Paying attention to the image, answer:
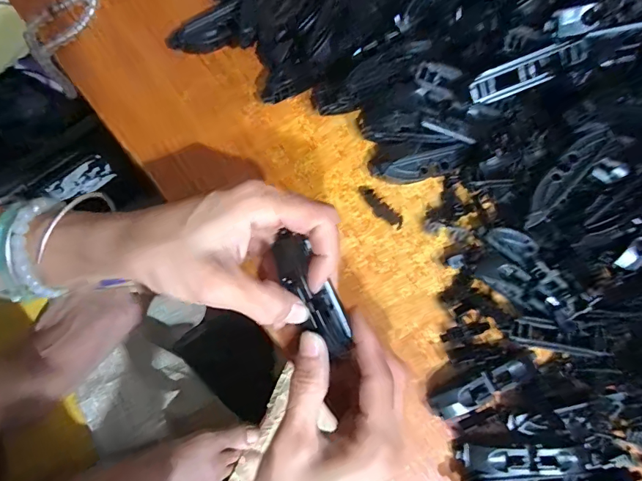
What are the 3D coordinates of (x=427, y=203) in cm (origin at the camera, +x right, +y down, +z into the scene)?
(7.8, -2.7, 30.0)

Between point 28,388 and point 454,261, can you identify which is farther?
point 28,388

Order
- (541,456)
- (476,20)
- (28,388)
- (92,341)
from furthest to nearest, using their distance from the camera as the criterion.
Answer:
(92,341) > (28,388) > (476,20) > (541,456)

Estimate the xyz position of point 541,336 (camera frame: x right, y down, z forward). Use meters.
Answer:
(0.147, 0.064, 0.274)

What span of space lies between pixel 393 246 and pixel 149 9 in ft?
0.830

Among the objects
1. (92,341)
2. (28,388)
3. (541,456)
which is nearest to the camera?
(541,456)

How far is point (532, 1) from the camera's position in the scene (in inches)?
10.84

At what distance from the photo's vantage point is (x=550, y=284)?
274mm

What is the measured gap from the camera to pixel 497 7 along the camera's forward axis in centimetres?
27.8

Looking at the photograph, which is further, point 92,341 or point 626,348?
point 92,341

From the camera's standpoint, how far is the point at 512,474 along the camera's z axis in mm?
250

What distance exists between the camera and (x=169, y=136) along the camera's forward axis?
28.7 centimetres

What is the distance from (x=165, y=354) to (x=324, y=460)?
37.3 centimetres

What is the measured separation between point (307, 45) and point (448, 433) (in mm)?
276

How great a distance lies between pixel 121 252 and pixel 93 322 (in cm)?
26.6

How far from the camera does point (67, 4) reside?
287 millimetres

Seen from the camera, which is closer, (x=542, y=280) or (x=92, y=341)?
(x=542, y=280)

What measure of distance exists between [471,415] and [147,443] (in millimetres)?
347

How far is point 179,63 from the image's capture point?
301 mm

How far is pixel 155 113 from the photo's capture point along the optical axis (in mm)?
291

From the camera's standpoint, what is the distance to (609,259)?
28.5 cm

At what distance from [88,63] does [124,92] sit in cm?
3.4

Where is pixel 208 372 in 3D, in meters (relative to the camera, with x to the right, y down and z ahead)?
(-0.183, 0.215, 0.665)
